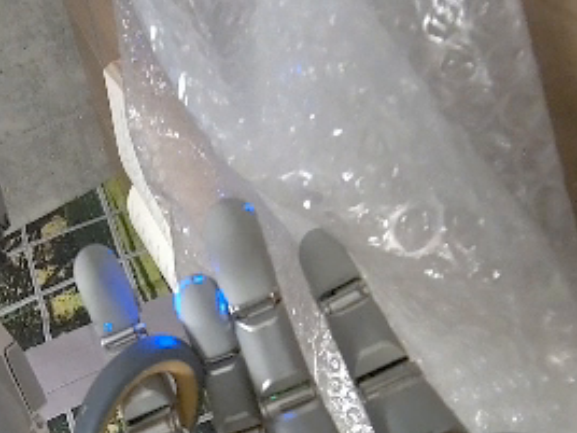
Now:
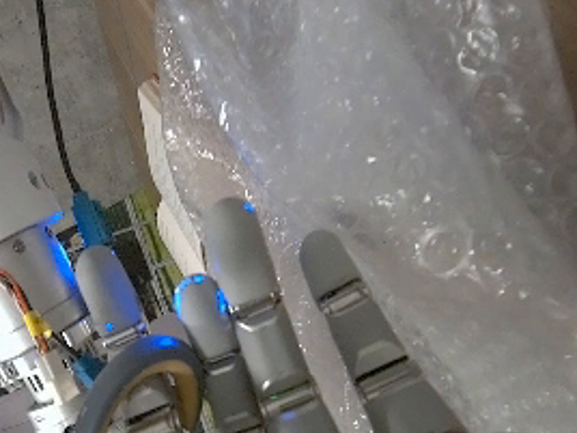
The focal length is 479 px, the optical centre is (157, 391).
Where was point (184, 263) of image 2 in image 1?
[156, 251]
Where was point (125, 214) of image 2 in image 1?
[98, 203]
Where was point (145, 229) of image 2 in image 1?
[117, 217]
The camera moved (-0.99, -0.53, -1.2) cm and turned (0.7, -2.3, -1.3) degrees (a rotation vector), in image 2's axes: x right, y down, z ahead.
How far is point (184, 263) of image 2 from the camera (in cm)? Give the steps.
Match in image 1: (156, 251)
Lens distortion: small, but non-square pixels can throw off triangulation
Depth by eye ≈ 69.0 cm
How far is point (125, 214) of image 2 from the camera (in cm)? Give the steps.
Match in image 1: (98, 203)
Lens distortion: small, but non-square pixels can throw off triangulation
Depth by eye ≈ 114.8 cm
